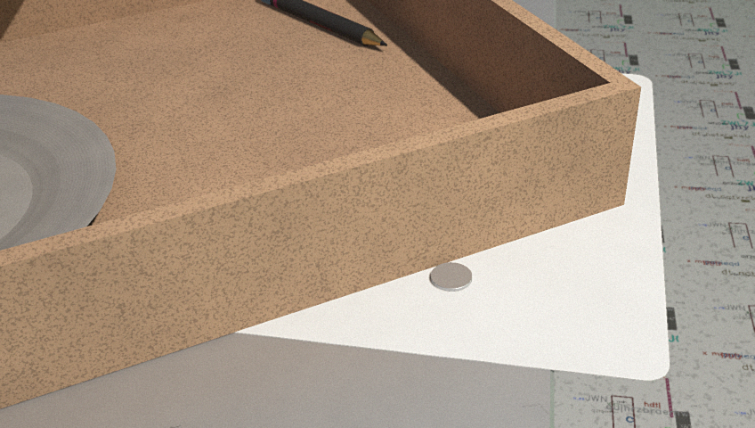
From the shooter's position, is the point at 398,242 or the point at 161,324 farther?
the point at 398,242

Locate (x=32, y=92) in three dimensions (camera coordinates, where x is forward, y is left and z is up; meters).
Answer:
(0.669, 0.240, 0.085)

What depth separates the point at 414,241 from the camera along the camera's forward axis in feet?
1.602

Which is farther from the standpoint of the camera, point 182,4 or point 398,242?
point 182,4

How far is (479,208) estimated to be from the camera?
49.6 cm

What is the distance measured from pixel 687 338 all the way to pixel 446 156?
3.832ft

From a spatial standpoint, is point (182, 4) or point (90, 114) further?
point (182, 4)

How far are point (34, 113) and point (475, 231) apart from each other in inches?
11.94

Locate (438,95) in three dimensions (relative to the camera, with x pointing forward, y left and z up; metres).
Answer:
(0.647, -0.041, 0.079)

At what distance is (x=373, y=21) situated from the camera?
0.745 meters

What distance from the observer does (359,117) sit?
24.68 inches

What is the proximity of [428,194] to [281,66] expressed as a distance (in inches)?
9.92

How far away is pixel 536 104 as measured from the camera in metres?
0.489

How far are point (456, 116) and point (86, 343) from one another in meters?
0.290

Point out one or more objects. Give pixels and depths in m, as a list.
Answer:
- coin (451,276): 0.494 m

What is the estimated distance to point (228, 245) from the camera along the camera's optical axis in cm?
43.9

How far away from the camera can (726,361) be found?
1.475 m

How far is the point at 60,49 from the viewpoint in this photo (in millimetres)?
723
